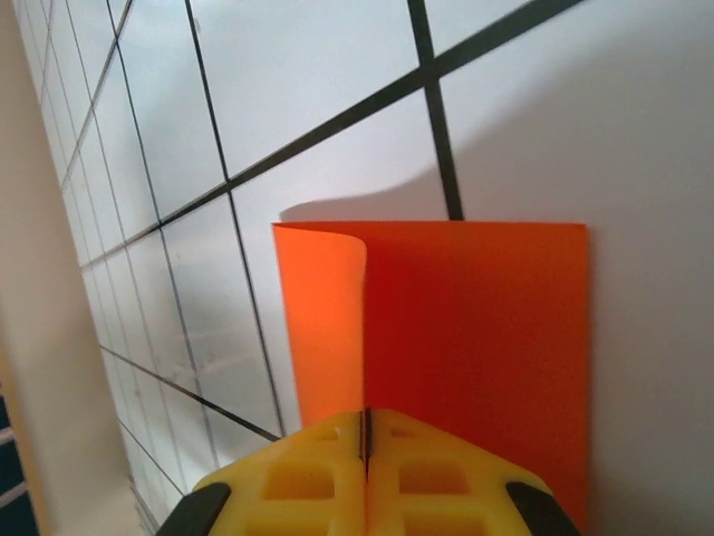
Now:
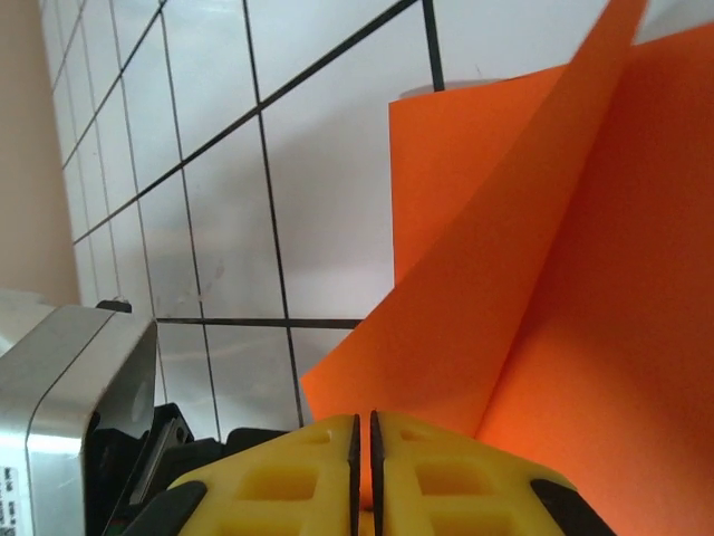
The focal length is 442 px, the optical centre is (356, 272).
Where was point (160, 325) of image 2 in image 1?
[164, 385]
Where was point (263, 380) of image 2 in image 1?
hidden
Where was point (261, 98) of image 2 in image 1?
[229, 175]
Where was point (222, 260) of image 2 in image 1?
[212, 348]
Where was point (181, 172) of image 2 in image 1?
[160, 234]
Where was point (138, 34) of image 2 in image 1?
[100, 65]
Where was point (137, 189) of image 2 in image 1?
[124, 236]
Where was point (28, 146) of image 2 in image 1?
[24, 170]
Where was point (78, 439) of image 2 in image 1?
out of view
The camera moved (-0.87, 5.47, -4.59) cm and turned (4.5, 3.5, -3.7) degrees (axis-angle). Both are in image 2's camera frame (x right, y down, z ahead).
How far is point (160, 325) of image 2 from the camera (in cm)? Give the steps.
Match in image 1: (164, 385)
Lens distortion: small
With the camera's turn undone = (164, 385) rotated by (-4.5, -3.5, 3.7) degrees = (118, 412)
Shift in y = 412 - 325 = 87 px
Pixels from centre = 412 - 272 = 140 px
Depth = (focal length × move down - pixels from centre × move ahead) / shift = (442 × 5.47 - 140 × (-4.59)) / 87 = (2417.74 - (-642.6)) / 87 = 3060.34 / 87 = 35.2 cm
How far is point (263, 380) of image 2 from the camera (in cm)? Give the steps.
Match in image 1: hidden, so can't triangulate
Depth by eye ≈ 22.9 cm
